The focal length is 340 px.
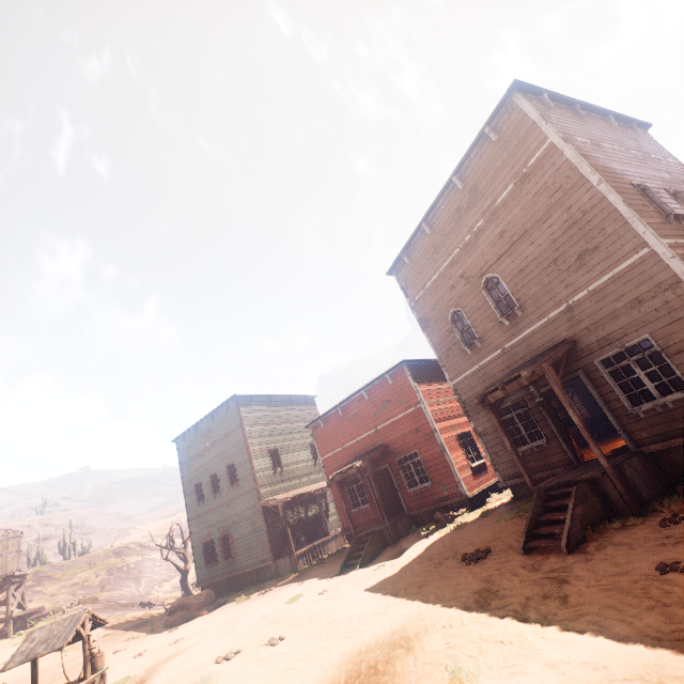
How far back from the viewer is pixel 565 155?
9.19 meters

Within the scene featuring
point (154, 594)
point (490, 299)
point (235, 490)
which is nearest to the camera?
point (490, 299)

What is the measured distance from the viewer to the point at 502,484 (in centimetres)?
1243

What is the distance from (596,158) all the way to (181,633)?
23.7 metres

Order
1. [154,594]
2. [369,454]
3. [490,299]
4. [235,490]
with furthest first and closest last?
[154,594] > [235,490] > [369,454] > [490,299]

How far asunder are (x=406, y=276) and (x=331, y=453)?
1066cm

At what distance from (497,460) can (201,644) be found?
11.8 metres

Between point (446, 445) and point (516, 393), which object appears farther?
point (446, 445)

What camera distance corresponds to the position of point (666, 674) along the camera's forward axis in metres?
3.25

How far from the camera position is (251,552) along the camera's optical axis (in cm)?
2045

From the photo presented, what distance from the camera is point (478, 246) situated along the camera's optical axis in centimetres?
1205

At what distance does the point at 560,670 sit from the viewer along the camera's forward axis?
3836 millimetres

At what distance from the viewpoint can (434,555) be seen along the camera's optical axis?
10352 mm

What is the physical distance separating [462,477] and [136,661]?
14629 mm

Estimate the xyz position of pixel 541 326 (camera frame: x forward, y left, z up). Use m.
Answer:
(10.45, -6.09, 0.47)

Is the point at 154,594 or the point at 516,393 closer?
the point at 516,393

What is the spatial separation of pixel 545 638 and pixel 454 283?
35.6 ft

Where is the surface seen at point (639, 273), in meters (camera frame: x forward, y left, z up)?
(8.16, -7.10, 1.64)

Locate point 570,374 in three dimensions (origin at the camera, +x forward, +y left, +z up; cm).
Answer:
(979, -653, -93)

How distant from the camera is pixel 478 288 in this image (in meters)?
12.3

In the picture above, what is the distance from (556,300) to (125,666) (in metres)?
20.1

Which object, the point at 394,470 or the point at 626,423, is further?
the point at 394,470

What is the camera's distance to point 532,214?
33.5 ft
